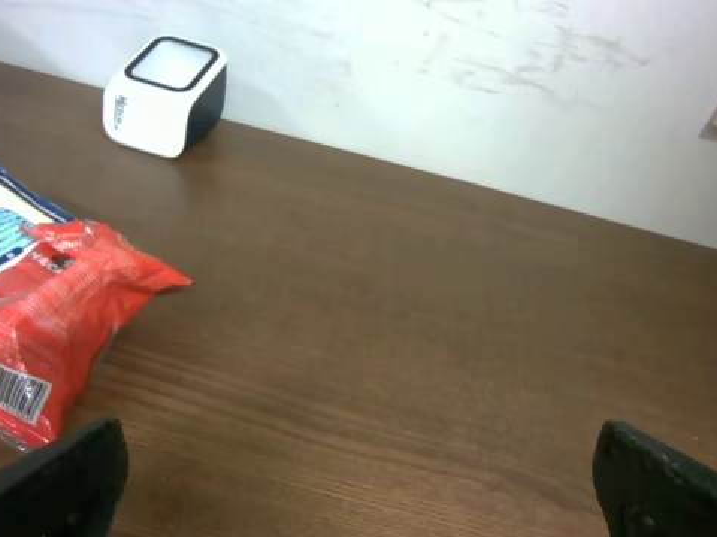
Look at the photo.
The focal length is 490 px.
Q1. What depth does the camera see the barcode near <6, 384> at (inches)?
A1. Around 9.0 inches.

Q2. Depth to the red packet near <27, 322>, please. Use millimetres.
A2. I'd say 232 millimetres.

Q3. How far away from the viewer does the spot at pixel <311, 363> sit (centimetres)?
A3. Approximately 32.2 centimetres.

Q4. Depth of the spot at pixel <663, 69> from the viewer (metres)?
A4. 0.516 metres, roughly.

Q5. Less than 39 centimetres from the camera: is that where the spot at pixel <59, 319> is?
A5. yes

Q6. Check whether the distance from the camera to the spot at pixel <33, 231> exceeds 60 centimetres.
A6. no

